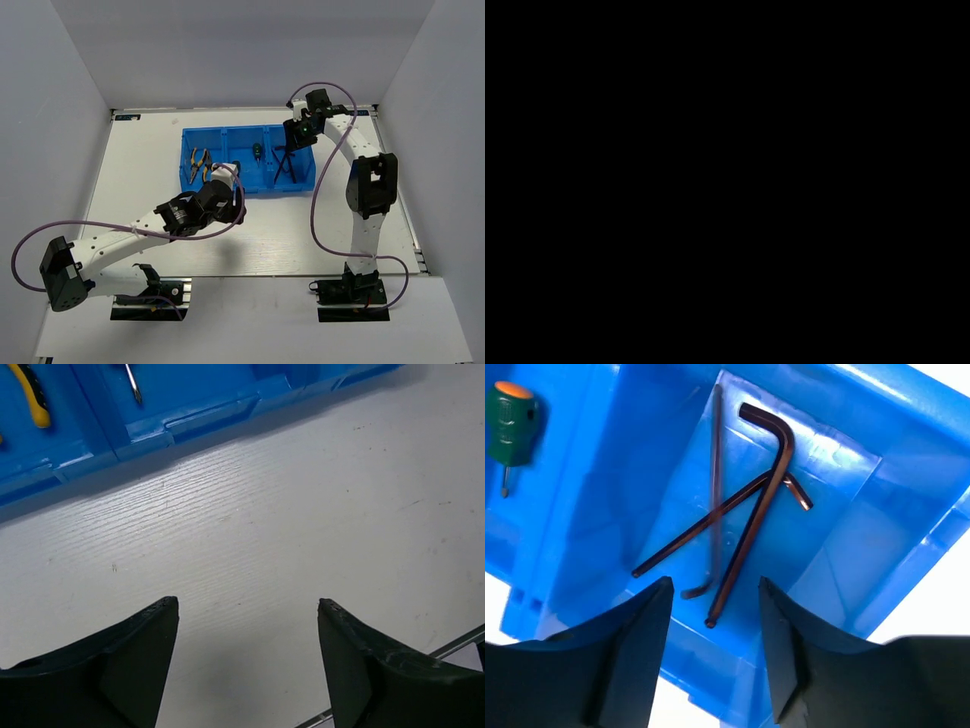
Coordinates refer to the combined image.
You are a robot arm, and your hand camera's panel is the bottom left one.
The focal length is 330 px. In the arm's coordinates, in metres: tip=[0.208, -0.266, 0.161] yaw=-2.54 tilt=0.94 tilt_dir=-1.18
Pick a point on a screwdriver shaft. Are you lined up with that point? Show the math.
Screwdriver shaft: pixel (133, 385)
Going straight down, the gripper lands at: (207, 591)
Error right in the image ≈ -0.064 m
Error up in the image ≈ 0.169 m
Image right, in the arm's axes = (cos(yaw), sin(yaw)) = (cos(-2.54), sin(-2.54)) = (-0.824, -0.566)
Image up, in the arm's axes = (-sin(yaw), cos(yaw)) = (0.566, -0.824)
Move = error right · image right + error up · image up = -0.064 · (-0.824, -0.566) + 0.169 · (0.566, -0.824) = (0.148, -0.103) m
New position = tip + move = (0.208, -0.266) + (0.148, -0.103) = (0.356, -0.369) m
Length of the move = √(0.148² + (-0.103)²) = 0.180 m
Lined up (within 0.02 m)? 0.180 ≥ 0.02, so no
